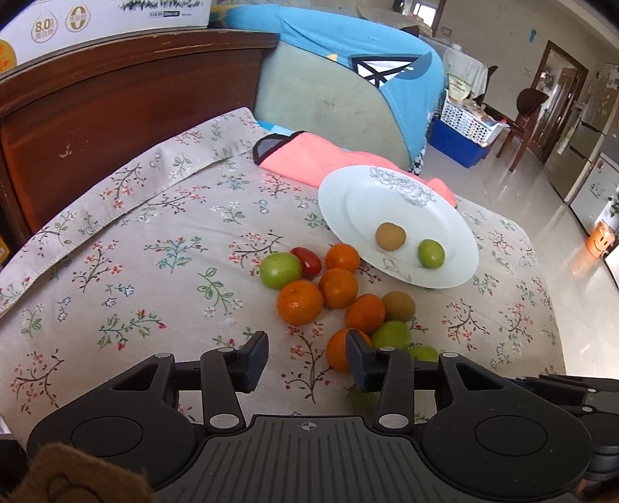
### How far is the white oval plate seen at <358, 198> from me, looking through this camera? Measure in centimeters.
Roughly 33.7 cm from the viewpoint.

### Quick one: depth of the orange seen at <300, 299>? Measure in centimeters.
Roughly 20.1 cm.

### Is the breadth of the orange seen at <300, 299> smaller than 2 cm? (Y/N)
N

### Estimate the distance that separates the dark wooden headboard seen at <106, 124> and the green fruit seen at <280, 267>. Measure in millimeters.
It comes to 242 mm.

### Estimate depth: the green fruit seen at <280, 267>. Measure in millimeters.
The camera is 217 mm from the green fruit seen at <280, 267>.

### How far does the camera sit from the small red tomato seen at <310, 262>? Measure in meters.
Close to 0.240 m.

